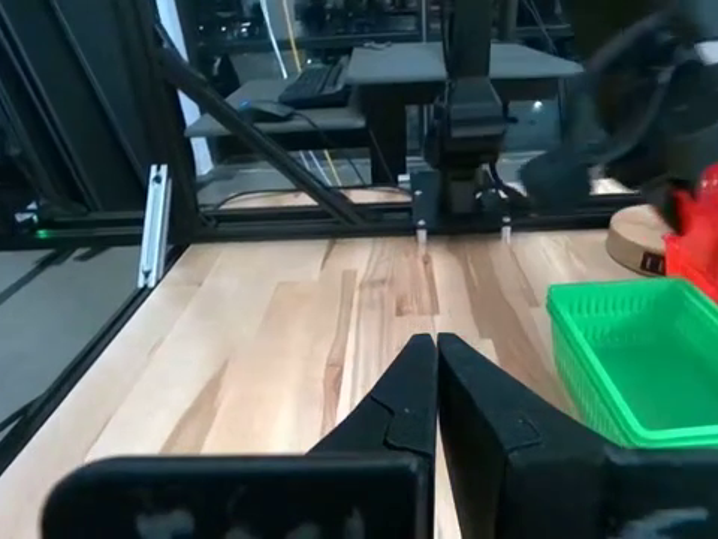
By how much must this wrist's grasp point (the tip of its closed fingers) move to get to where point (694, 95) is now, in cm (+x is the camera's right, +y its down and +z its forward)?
(18.5, -12.4, 16.8)

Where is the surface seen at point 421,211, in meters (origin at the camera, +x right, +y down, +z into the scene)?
(0.084, -0.077, 0.641)

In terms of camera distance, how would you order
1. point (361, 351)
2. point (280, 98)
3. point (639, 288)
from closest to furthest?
point (639, 288) → point (361, 351) → point (280, 98)

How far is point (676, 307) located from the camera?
0.358 m

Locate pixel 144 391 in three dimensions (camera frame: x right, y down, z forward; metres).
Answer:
(-0.177, 0.101, 0.410)

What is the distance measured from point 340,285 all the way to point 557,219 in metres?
0.303

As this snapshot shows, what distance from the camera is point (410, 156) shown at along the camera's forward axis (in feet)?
3.289

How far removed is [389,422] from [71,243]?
0.741 metres

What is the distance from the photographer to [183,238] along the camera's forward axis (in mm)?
653

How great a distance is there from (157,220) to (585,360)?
1.653 feet

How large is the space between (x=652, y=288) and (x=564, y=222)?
0.891ft

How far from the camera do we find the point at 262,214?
68.5cm

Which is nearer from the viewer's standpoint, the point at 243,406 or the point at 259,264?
the point at 243,406

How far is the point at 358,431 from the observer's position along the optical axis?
0.062m

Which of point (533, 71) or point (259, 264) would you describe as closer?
point (259, 264)

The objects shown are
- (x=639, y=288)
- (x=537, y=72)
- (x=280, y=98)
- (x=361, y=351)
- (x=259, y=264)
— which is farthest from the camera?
(x=280, y=98)

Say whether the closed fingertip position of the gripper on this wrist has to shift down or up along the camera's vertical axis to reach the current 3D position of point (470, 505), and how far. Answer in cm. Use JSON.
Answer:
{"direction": "down", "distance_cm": 1.8}

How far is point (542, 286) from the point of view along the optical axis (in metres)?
0.503

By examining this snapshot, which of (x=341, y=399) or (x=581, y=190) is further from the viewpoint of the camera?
(x=341, y=399)

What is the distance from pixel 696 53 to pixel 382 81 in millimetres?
752

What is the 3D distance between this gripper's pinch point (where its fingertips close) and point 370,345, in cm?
33.7

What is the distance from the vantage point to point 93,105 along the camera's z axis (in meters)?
2.600

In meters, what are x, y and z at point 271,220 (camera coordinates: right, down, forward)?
(-0.119, -0.067, 0.673)

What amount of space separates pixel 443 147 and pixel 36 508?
1.622ft

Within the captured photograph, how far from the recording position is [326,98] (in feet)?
3.547

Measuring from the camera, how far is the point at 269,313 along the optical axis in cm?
49.8

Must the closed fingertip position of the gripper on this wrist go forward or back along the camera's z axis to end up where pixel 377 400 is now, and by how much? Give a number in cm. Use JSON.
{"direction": "back", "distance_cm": 3.6}
